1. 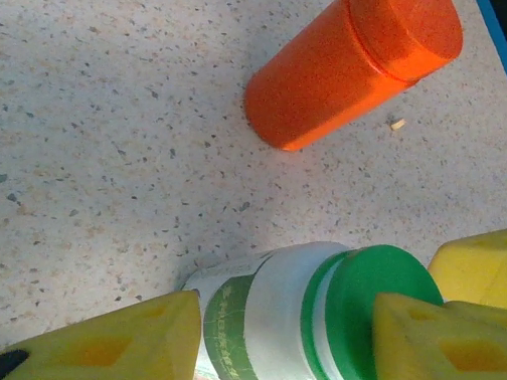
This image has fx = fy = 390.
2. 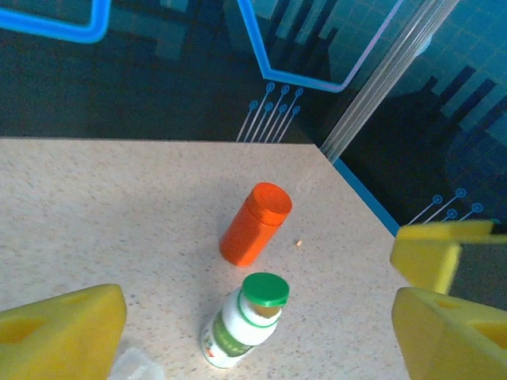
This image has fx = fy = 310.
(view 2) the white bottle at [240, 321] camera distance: 0.25 metres
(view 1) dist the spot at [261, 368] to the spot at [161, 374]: 0.05 metres
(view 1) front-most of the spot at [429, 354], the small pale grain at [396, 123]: the spot at [429, 354]
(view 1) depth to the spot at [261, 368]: 0.11 metres
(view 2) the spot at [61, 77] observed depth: 0.37 metres
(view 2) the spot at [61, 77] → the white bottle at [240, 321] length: 0.35 metres
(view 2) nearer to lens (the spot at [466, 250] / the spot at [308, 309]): the spot at [466, 250]
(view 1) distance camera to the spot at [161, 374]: 0.07 metres
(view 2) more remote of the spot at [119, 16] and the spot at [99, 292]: the spot at [119, 16]
